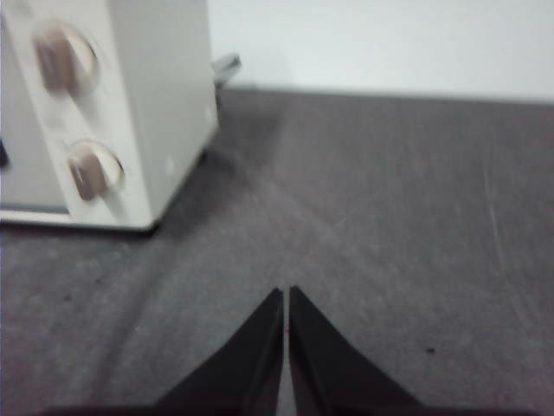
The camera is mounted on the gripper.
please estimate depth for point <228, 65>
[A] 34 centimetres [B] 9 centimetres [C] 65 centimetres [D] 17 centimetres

[C]

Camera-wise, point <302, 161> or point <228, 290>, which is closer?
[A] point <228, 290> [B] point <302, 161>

[A]

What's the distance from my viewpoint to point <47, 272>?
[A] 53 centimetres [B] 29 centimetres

[B]

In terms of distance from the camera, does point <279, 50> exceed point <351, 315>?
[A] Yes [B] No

[A]

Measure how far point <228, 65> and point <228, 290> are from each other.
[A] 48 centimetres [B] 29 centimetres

[A]

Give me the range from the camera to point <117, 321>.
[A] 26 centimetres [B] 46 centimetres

[A]

